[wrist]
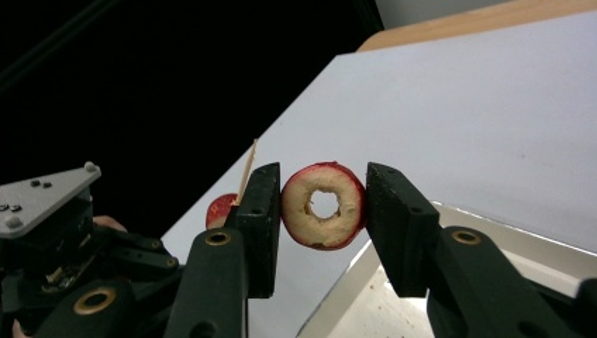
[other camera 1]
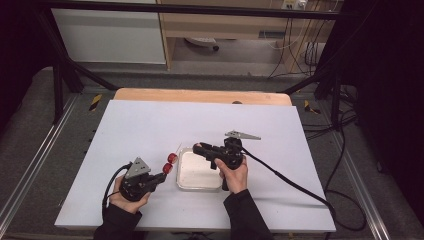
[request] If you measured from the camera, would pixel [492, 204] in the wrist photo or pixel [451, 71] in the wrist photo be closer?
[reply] pixel [492, 204] in the wrist photo
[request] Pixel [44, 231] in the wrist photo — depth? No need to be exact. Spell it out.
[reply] seventeen centimetres
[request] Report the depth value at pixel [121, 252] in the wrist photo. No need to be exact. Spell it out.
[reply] twenty-two centimetres
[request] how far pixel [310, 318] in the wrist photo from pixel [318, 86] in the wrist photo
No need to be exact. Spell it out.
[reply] forty centimetres
